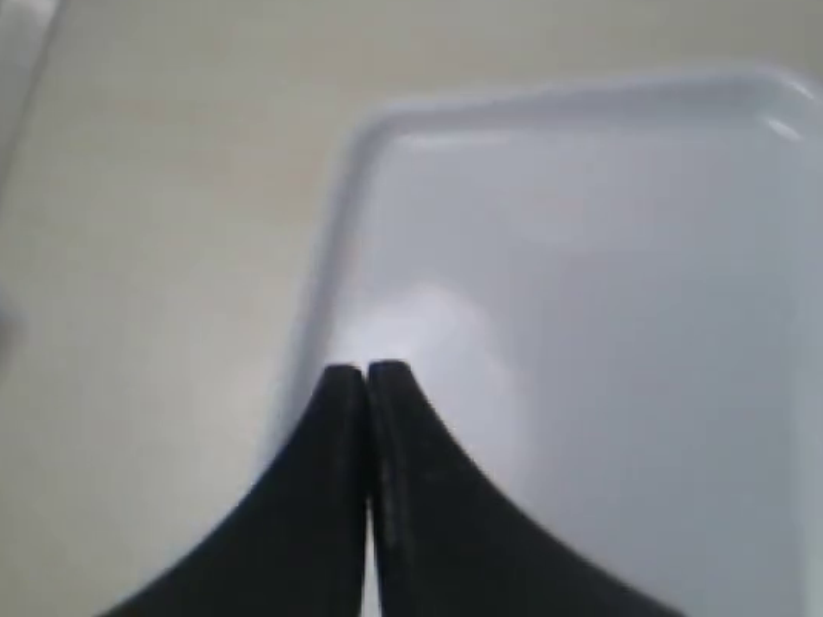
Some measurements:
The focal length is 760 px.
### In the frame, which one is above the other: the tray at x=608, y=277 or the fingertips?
The tray at x=608, y=277.

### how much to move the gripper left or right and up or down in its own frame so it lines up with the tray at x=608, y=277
Right: 8.7 cm; down: 4.0 cm.

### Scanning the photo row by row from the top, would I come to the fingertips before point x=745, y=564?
Yes.

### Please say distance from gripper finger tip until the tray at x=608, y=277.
17.0 cm.

